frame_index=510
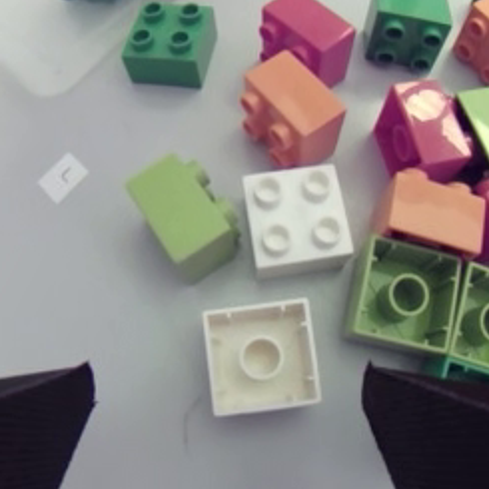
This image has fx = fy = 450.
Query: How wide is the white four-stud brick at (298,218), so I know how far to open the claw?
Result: 3.2 centimetres.
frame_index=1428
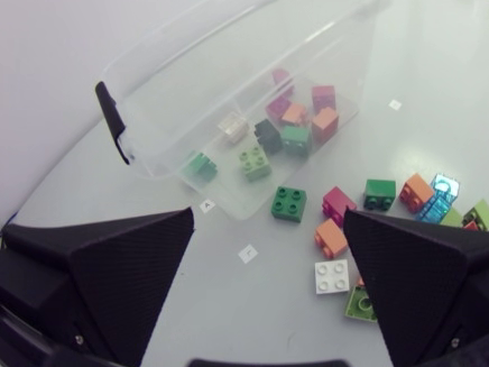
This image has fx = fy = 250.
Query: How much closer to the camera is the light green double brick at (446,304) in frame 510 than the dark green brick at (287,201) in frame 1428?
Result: 14.0 centimetres.
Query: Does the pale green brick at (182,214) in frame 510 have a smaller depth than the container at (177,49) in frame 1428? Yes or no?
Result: Yes.
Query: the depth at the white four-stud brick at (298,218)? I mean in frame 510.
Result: 14.2 centimetres.
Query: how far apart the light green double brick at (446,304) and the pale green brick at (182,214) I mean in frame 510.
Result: 8.6 centimetres.
